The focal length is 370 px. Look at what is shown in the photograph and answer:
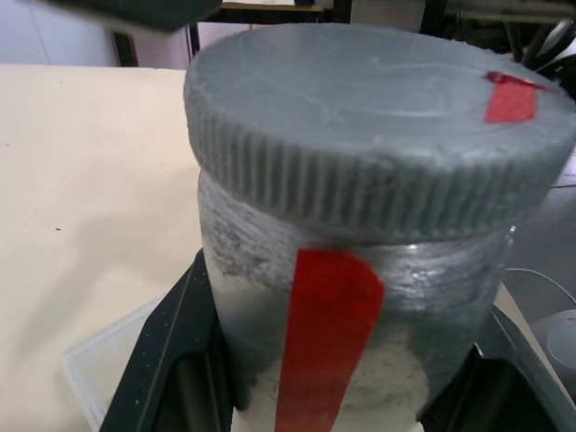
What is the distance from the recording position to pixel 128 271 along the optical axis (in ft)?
0.814

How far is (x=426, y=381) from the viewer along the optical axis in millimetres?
59

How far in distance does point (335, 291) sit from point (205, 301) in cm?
2.5

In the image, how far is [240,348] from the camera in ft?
0.199

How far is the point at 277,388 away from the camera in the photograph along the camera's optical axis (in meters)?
0.060

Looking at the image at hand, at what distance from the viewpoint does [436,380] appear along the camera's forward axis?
0.060 m

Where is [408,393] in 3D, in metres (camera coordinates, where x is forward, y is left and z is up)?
(0.060, -0.020, -0.029)

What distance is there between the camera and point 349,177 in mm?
47

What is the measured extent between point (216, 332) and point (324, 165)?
35 mm

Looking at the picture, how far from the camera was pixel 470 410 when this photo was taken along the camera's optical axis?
0.062 metres

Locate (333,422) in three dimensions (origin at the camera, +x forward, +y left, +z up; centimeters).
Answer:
(6.2, -0.8, -3.5)

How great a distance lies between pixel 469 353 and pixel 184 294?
51 millimetres

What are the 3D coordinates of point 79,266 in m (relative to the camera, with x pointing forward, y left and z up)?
(0.253, 0.144, -0.034)

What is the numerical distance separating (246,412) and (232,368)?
1.0 centimetres

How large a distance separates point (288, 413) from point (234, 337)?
1.6 cm

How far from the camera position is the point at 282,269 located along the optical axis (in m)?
0.055

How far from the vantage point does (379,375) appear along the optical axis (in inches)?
2.23

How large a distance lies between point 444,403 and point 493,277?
0.082 ft
